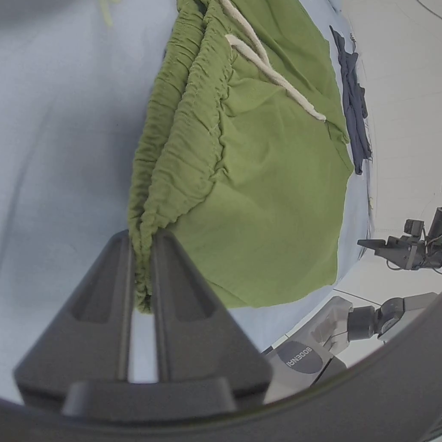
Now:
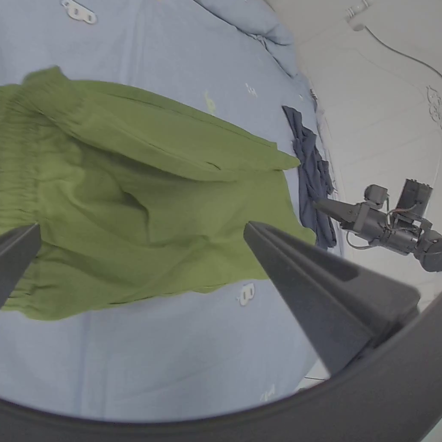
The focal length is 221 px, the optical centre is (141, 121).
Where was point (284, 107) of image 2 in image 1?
[331, 27]
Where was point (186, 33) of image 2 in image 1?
out of view
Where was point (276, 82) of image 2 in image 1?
[324, 7]
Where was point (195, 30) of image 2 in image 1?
out of view
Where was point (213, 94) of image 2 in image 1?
out of view
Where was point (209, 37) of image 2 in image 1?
out of view
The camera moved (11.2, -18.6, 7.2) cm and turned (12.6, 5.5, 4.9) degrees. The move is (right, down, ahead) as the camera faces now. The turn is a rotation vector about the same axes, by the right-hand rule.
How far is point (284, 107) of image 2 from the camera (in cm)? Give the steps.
Same point in image 1: (331, 27)
Lens distortion: too large to triangulate
Depth by eye ≈ 59.7 cm
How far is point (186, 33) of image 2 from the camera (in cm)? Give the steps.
Same point in image 1: out of view, so can't triangulate
Depth by eye ≈ 40.2 cm
